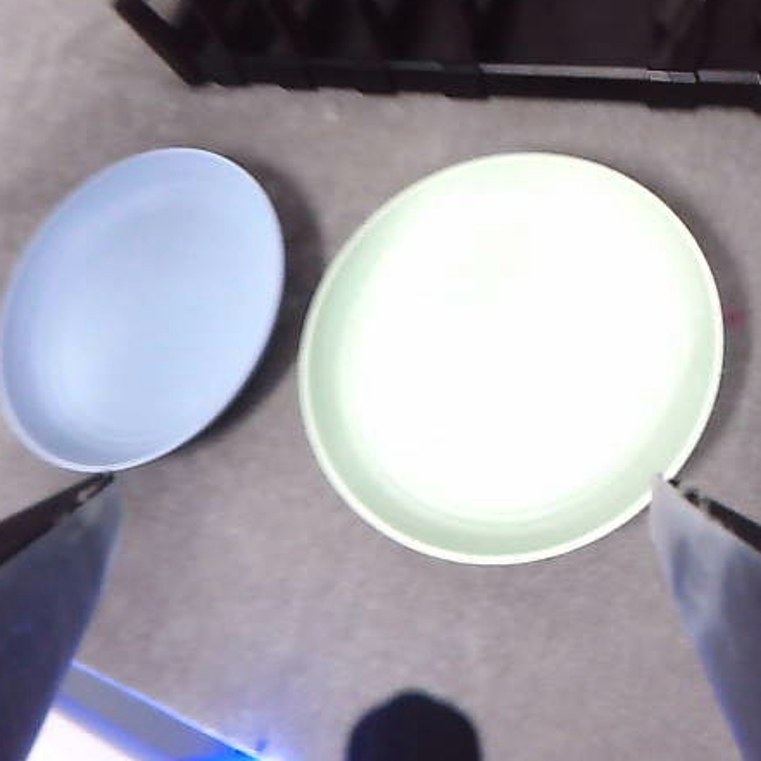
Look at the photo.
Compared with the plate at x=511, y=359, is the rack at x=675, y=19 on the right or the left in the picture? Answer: right
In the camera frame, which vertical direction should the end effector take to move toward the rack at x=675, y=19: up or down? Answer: up
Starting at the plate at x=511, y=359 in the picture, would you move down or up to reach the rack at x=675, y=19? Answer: up
